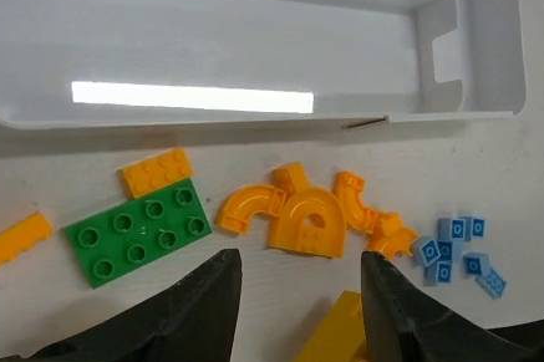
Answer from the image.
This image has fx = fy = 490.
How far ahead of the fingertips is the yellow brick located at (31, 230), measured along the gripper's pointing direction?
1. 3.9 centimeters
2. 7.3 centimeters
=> 1. 3.9 centimeters
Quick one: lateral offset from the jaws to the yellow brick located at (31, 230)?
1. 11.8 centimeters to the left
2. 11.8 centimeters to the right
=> 1. 11.8 centimeters to the left
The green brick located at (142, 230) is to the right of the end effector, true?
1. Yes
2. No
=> 2. No
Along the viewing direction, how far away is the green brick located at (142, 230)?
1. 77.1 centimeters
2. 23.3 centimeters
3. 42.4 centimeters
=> 2. 23.3 centimeters
